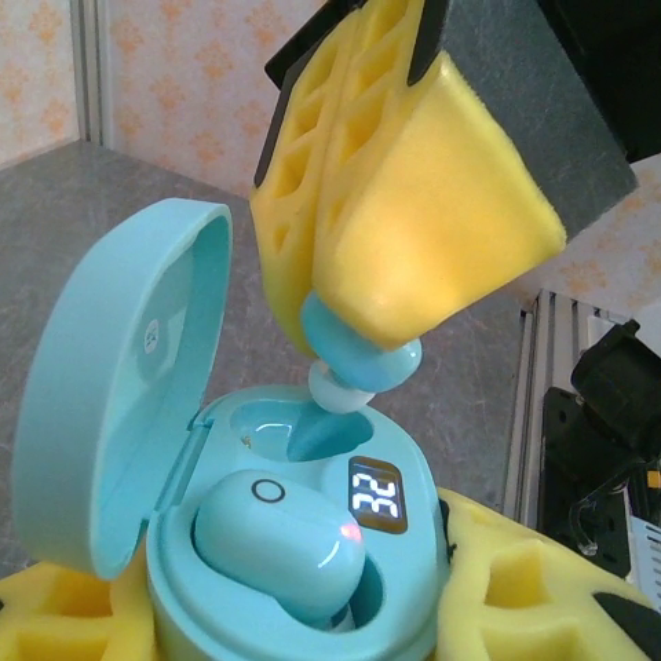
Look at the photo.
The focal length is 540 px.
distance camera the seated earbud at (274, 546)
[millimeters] 59 millimeters
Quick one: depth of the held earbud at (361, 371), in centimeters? 8.3 centimeters
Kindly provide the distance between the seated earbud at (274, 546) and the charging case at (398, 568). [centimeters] 1.7 centimeters
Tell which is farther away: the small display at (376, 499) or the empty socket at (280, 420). The empty socket
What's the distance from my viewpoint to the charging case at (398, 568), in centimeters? 6.6 centimeters
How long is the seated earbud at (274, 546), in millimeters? 21 millimeters
